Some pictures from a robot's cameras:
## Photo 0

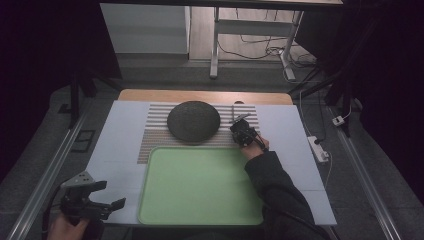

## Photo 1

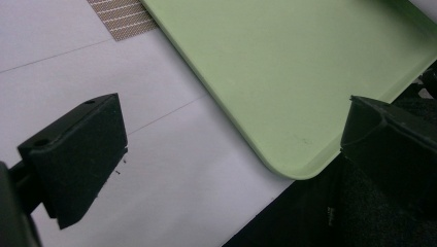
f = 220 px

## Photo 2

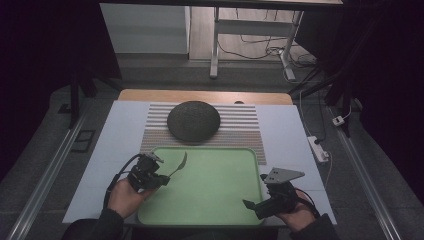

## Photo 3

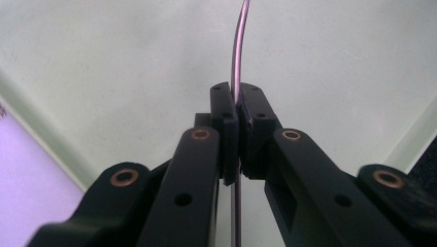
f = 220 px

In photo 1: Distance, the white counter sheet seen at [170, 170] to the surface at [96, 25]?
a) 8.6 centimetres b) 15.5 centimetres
b
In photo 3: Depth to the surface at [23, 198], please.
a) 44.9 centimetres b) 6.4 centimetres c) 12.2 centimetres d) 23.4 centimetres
c
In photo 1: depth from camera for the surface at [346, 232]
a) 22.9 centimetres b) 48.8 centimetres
a
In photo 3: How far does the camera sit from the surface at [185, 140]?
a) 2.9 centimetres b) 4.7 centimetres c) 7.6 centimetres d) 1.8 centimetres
c
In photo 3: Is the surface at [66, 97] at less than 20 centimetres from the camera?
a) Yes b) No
a
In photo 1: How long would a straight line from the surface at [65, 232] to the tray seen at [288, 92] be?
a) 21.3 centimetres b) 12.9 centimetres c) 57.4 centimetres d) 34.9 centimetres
a
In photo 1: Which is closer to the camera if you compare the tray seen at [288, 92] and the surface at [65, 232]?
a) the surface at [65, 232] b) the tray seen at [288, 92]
a
